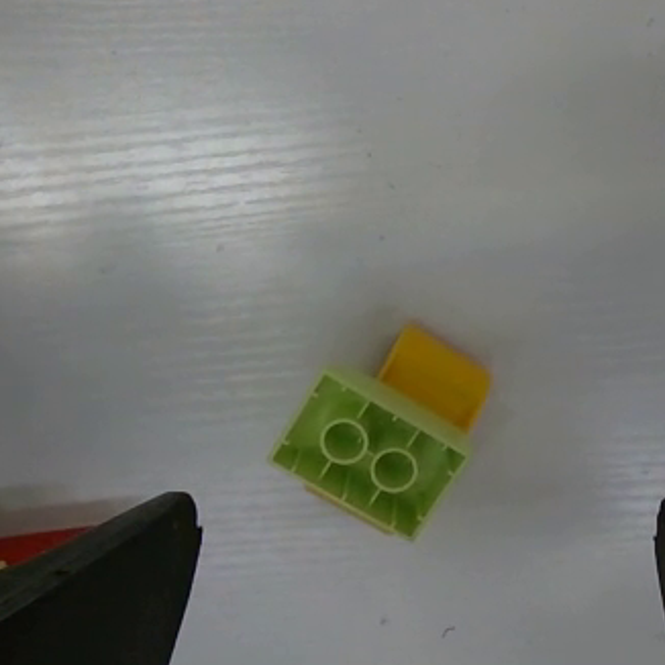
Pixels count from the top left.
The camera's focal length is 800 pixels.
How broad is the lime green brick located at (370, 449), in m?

0.045

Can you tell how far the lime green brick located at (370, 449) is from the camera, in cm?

22.3

